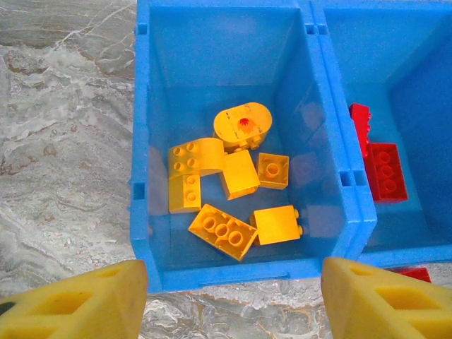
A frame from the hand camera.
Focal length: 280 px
**Question:** How much reach is still needed along the approach axis to get level with the blue bin near (x=212, y=56), in centimetres? Just the number.
**Answer:** 24.4

**Question:** sideways and vertical correction to aim the gripper at the blue bin near (x=212, y=56), in centimetres? Just the number. Positive means left and down.
**Answer:** (+2.2, -5.4)

**Question:** How far away is the square yellow brick near (x=272, y=165) from the hand's fingertips, in centimetres? Just the number.
**Answer:** 20.6

